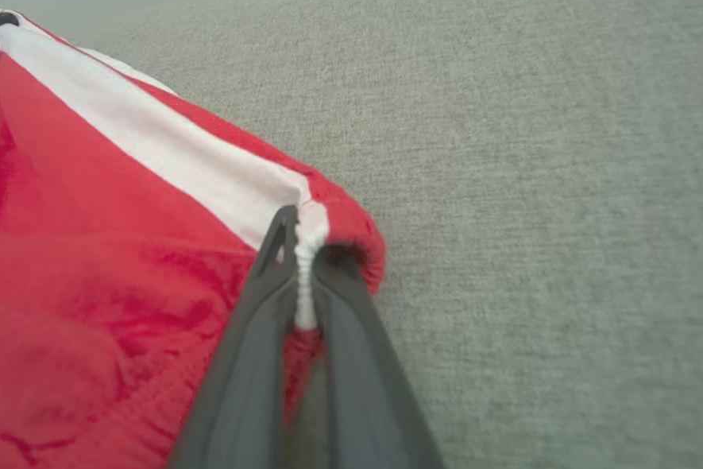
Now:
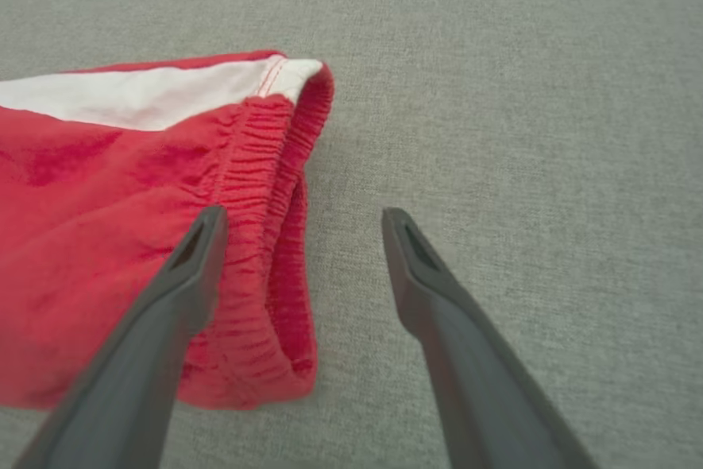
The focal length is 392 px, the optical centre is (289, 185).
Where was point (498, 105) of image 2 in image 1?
[445, 112]
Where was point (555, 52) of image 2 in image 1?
[514, 35]
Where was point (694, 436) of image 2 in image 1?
out of view
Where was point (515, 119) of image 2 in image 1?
[471, 126]
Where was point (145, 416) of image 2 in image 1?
on the gripper
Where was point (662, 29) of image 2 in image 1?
out of view
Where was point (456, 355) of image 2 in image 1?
on the gripper
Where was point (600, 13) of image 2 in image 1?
out of view
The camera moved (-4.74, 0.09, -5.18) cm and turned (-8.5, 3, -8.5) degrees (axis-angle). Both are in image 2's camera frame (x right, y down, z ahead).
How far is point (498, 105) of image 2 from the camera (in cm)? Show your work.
In image 1: (445, 112)
Lens distortion: small
With the camera's turn undone = (445, 112) rotated by (8.5, -3, 8.5) degrees = (440, 75)
Parallax in x = 440 - 498 = -58 px
Pixels from centre = 440 - 289 = 151 px
Depth = (focal length * move right - pixels from centre * move ahead) / parallax = (392 * (-4.74) - 151 * (-5.18)) / (-58) = (-1858.08 - (-782.18)) / (-58) = -1075.9 / (-58) = 18.6 cm
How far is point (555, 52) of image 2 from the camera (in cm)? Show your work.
In image 1: (514, 35)
Lens distortion: small
With the camera's turn undone = (514, 35) rotated by (8.5, -3, 8.5) degrees = (525, 6)
Parallax in y = 6 - 52 = -46 px
Pixels from centre = 6 - 185 = -179 px
Depth = (focal length * move down - pixels from centre * move ahead) / parallax = (392 * 0.09 - (-179) * (-5.18)) / (-46) = (35.28 - 927.22) / (-46) = -891.94 / (-46) = 19.4 cm
